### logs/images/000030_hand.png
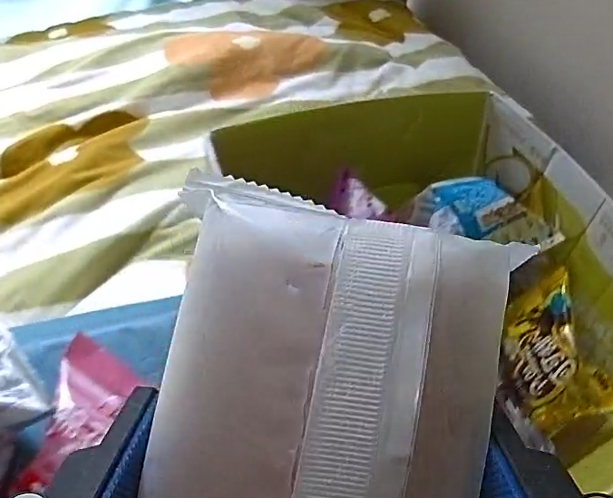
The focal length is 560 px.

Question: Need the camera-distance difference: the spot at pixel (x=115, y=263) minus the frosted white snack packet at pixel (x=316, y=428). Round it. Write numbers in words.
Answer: Fifty-five centimetres.

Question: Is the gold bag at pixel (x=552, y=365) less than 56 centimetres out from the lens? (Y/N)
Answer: Y.

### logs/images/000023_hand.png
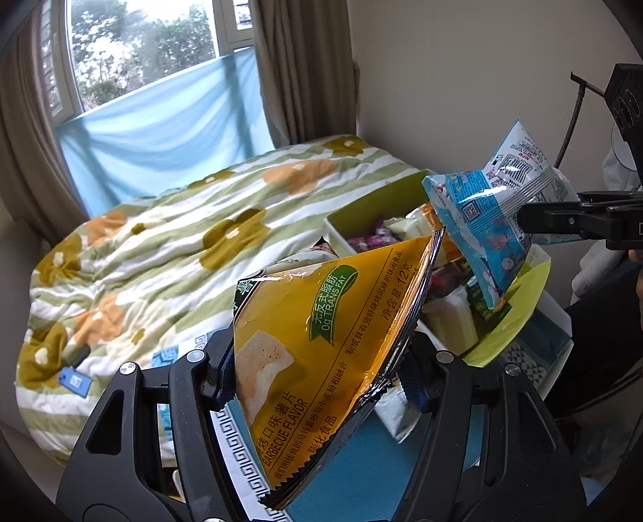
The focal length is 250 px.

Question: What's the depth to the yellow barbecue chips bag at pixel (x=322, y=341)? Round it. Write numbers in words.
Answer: Seven centimetres.

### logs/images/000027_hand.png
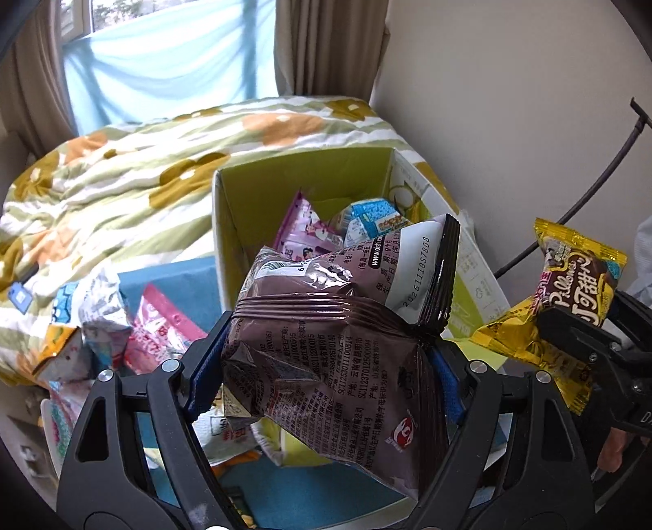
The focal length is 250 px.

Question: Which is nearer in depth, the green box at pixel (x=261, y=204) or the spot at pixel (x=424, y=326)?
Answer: The spot at pixel (x=424, y=326).

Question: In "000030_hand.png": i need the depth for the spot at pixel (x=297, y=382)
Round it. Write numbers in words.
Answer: Nine centimetres.

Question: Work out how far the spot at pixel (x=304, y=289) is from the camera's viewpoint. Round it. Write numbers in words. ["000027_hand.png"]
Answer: Eight centimetres.

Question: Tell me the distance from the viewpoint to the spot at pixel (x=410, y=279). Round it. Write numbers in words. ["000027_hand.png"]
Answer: Eight centimetres.

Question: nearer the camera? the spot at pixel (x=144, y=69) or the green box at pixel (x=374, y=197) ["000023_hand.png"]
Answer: The green box at pixel (x=374, y=197).

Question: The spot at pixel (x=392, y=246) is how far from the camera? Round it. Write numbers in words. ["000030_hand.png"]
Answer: Ten centimetres.

